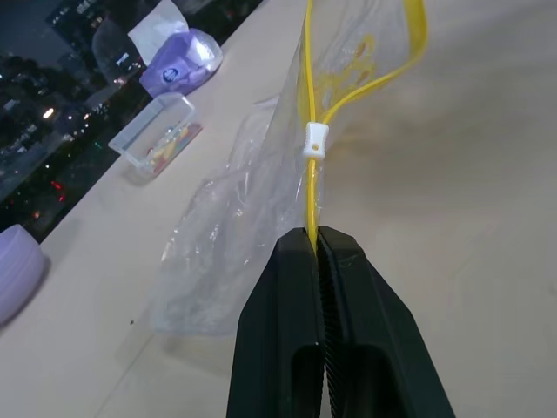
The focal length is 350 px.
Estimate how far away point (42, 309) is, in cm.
33.8
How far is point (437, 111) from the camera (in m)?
0.199
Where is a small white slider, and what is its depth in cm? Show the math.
Position in the image: (316, 131)
Endpoints: (313, 158), (318, 123)
Size in pixels = √((318 - 313)² + (158 - 123)²) = 35 px
True size ≈ 1.0 cm
Distance from the camera = focal length × true size / size in pixels = 350 × 1.0 / 35 = 10.0 cm
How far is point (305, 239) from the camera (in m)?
0.086
